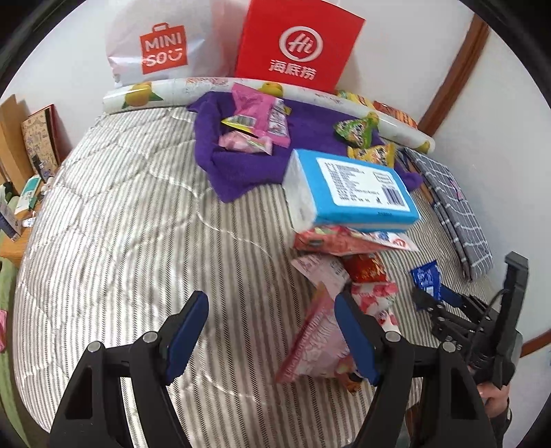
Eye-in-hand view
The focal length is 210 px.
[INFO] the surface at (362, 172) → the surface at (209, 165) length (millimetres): 168
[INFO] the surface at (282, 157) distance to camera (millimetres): 233
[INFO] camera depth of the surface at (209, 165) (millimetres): 202
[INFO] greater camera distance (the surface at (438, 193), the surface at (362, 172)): surface at (438, 193)
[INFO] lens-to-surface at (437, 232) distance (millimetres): 312
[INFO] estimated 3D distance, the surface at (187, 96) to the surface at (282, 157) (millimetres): 239
